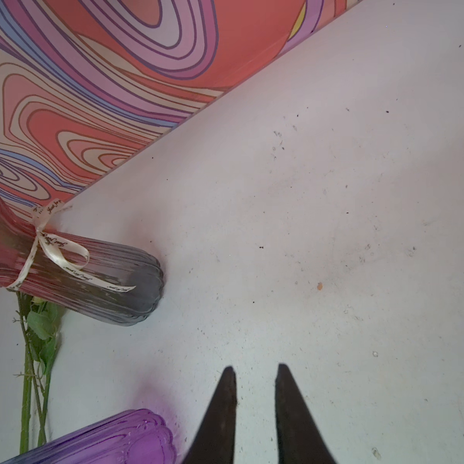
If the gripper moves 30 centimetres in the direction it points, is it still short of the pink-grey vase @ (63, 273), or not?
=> No
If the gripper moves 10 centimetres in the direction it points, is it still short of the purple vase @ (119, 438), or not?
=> No
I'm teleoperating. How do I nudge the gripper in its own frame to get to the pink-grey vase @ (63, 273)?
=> Go 0.192 metres left, 0.071 metres down and 0.164 metres forward.
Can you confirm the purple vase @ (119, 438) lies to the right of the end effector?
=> No
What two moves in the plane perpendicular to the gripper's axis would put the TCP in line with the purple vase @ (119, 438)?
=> To line the gripper up with the purple vase @ (119, 438) in its own frame, it should move 0.122 metres left and 0.188 metres down.
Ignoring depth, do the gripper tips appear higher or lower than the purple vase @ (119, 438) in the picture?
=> In the picture, the gripper tips appear higher than the purple vase @ (119, 438).
